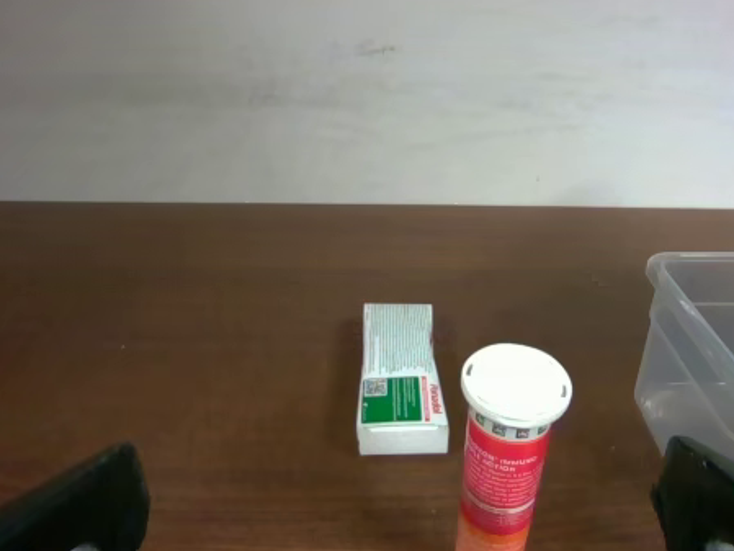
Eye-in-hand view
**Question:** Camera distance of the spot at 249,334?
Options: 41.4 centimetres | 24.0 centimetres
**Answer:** 41.4 centimetres

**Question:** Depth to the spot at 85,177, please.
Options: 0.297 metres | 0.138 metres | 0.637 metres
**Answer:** 0.637 metres

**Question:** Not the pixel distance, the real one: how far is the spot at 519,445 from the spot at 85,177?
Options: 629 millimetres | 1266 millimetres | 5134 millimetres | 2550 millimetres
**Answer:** 629 millimetres

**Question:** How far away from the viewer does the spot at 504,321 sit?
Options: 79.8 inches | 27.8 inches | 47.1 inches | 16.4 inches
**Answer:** 16.4 inches

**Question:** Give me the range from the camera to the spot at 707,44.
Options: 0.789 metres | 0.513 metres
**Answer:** 0.513 metres

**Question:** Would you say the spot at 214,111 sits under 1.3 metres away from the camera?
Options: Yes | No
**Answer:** Yes

